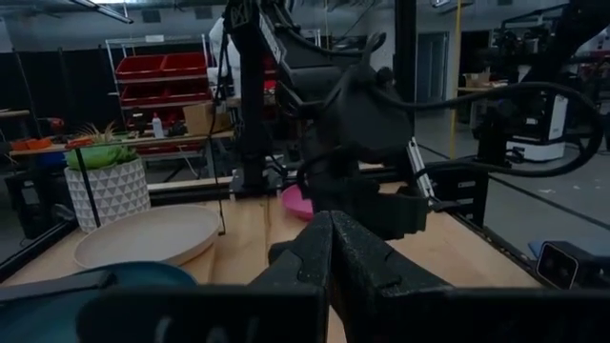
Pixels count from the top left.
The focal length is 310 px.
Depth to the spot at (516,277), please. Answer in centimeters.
39.9

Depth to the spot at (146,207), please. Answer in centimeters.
66.3

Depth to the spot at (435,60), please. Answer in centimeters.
484.0

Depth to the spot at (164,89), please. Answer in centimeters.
419.1

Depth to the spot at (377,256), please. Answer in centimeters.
7.0

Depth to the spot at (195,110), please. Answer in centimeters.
292.3

